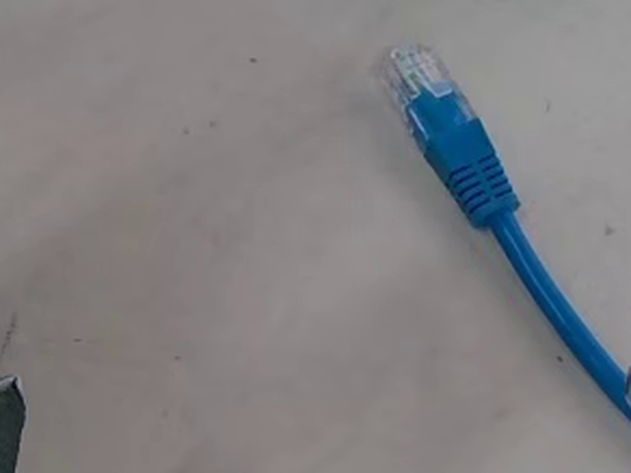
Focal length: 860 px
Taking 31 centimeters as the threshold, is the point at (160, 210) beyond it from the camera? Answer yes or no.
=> No.
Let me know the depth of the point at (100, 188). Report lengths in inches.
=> About 6.2 inches.
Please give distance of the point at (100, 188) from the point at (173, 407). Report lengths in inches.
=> About 1.8 inches.
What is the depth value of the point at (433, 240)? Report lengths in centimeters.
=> About 16.3 centimeters.
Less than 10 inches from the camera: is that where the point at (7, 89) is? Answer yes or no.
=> Yes.
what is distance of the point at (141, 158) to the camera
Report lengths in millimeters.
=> About 162 millimeters.
